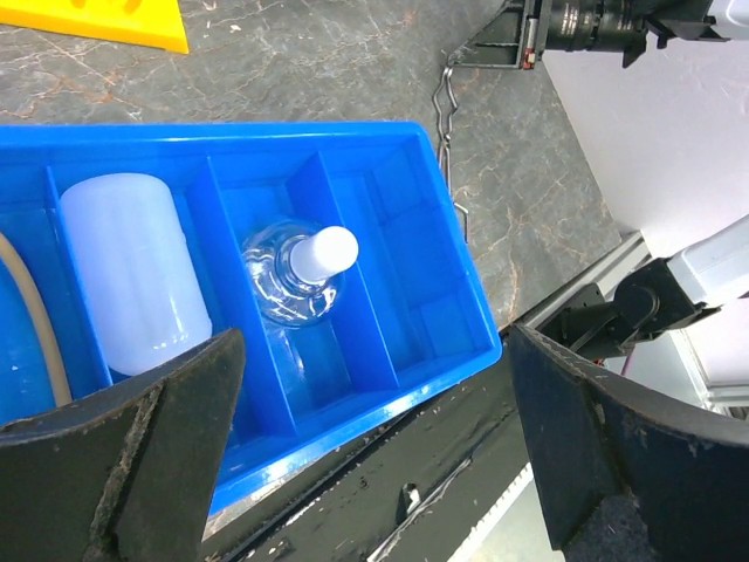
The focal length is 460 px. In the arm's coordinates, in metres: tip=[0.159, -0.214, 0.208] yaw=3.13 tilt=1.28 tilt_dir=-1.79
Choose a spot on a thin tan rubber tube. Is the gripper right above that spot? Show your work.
Thin tan rubber tube: pixel (19, 272)
Going straight down, the gripper lands at: (208, 391)
Offset right in the picture: about -0.113 m
Offset up in the picture: about 0.053 m
Picture right, in the arm's axes = (cos(yaw), sin(yaw)) = (cos(3.13), sin(3.13)) = (-1.000, 0.012)
Picture up, in the arm's axes = (-sin(yaw), cos(yaw)) = (-0.012, -1.000)
Move = offset right * picture right + offset up * picture up = -0.113 * (-1.000, 0.012) + 0.053 * (-0.012, -1.000) = (0.112, -0.054) m
Target = tip + move = (0.159, -0.214) + (0.112, -0.054) = (0.271, -0.268) m
Distance to move = sqrt(0.112^2 + (-0.054)^2) = 0.124 m
Lined up (within 0.02 m)? 0.124 >= 0.02, so no
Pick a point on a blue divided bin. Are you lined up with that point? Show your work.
Blue divided bin: pixel (410, 330)
Going straight down, the gripper lands at: (208, 391)
Offset right in the picture: about 0.169 m
Offset up in the picture: about 0.064 m
Picture right, in the arm's axes = (cos(yaw), sin(yaw)) = (cos(3.13), sin(3.13)) = (-1.000, 0.012)
Picture up, in the arm's axes = (-sin(yaw), cos(yaw)) = (-0.012, -1.000)
Move = offset right * picture right + offset up * picture up = 0.169 * (-1.000, 0.012) + 0.064 * (-0.012, -1.000) = (-0.170, -0.062) m
Target = tip + move = (0.159, -0.214) + (-0.170, -0.062) = (-0.011, -0.276) m
Distance to move = sqrt((-0.170)^2 + (-0.062)^2) = 0.181 m
Lined up (within 0.02 m)? 0.181 >= 0.02, so no
